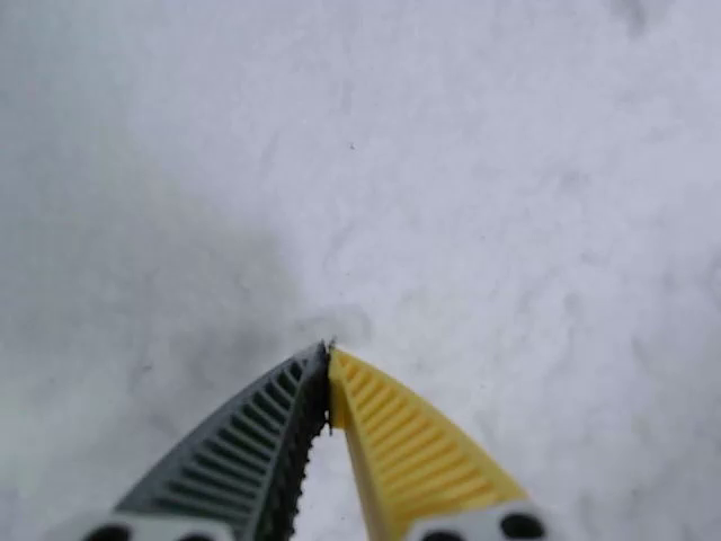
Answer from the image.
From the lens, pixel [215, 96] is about 5.6 inches away.
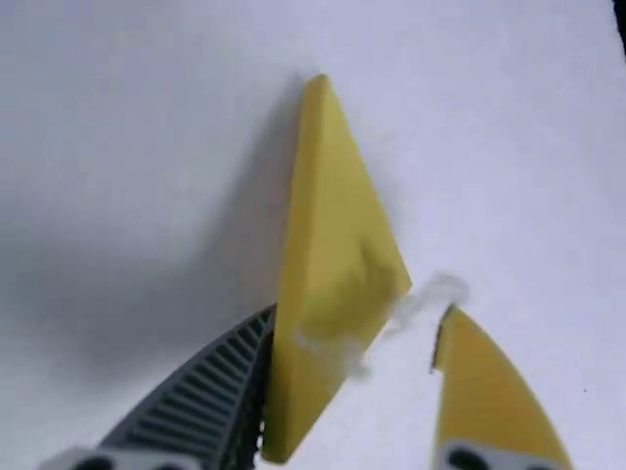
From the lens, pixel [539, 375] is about 6.9 inches away.
